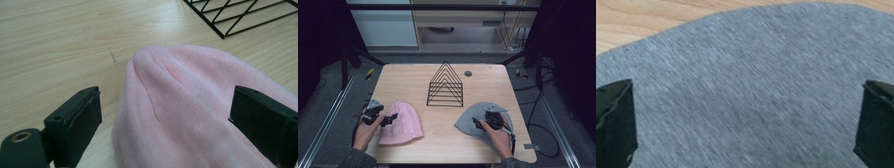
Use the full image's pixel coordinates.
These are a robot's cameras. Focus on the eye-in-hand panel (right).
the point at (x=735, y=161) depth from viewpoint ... 13 cm
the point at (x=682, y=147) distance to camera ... 14 cm
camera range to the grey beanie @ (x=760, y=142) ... 14 cm
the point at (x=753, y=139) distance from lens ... 14 cm
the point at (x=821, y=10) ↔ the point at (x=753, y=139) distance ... 8 cm
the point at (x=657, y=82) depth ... 15 cm
